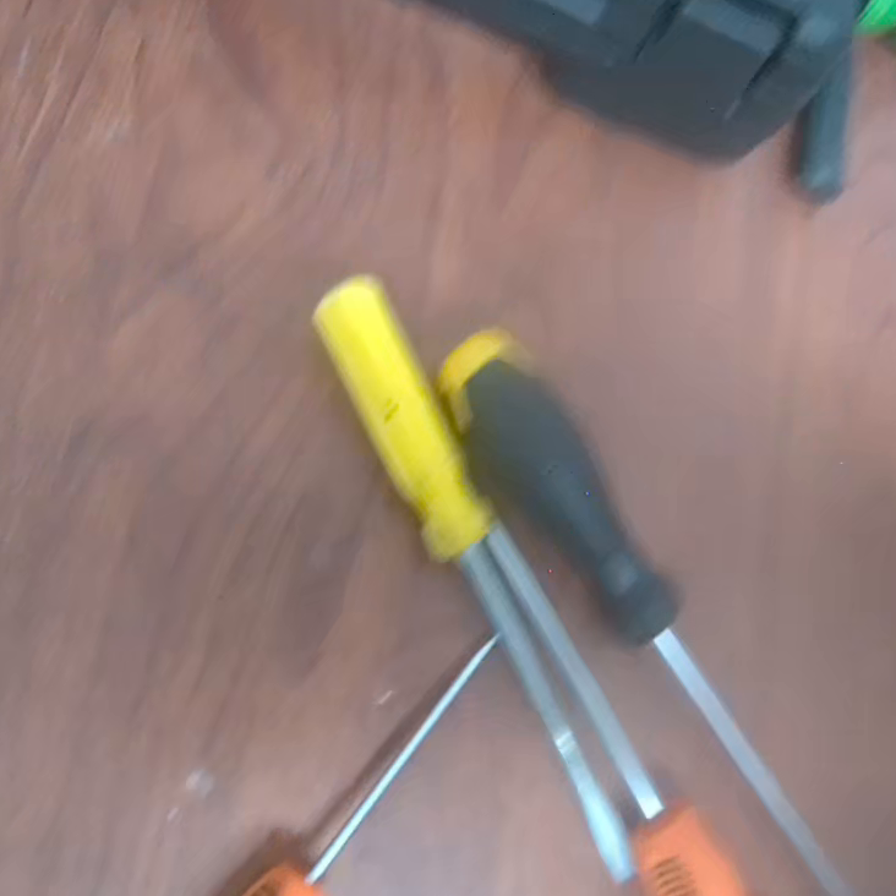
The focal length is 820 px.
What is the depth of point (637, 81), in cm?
24.0
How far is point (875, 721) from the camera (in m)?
0.259
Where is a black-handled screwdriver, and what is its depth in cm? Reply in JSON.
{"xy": [552, 486], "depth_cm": 21.2}
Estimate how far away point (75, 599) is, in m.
0.188
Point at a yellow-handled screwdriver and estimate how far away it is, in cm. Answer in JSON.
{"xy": [399, 416], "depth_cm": 20.7}
